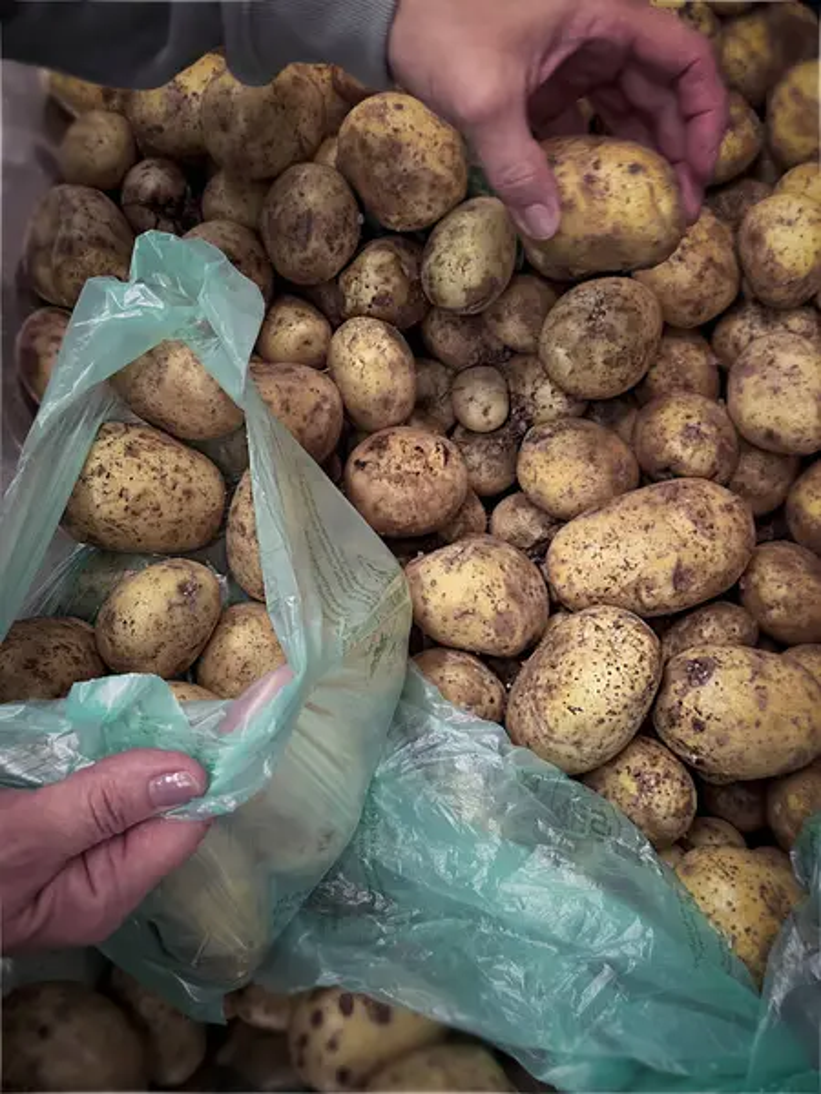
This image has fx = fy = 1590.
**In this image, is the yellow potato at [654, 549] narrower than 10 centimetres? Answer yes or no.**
yes

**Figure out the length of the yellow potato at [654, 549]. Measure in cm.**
9.2 centimetres

